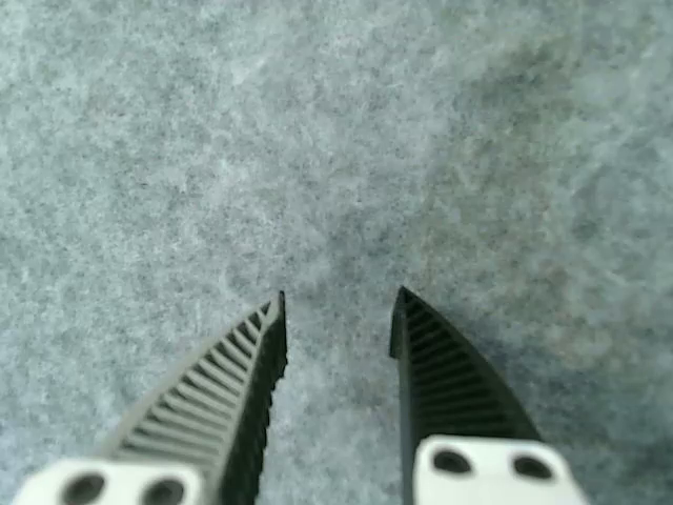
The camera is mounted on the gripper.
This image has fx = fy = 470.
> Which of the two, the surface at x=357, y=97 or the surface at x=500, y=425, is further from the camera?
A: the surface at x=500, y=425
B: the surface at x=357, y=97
B: the surface at x=357, y=97
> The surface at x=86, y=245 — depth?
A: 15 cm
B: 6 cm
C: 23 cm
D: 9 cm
A: 15 cm
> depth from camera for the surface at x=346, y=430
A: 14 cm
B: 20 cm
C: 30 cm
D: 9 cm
A: 14 cm
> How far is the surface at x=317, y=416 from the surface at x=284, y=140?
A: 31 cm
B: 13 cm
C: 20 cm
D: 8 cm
D: 8 cm
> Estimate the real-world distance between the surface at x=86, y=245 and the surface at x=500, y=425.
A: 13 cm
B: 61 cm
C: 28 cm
A: 13 cm
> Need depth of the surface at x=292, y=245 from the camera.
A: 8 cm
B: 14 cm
B: 14 cm
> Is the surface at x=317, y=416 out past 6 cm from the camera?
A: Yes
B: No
A: Yes
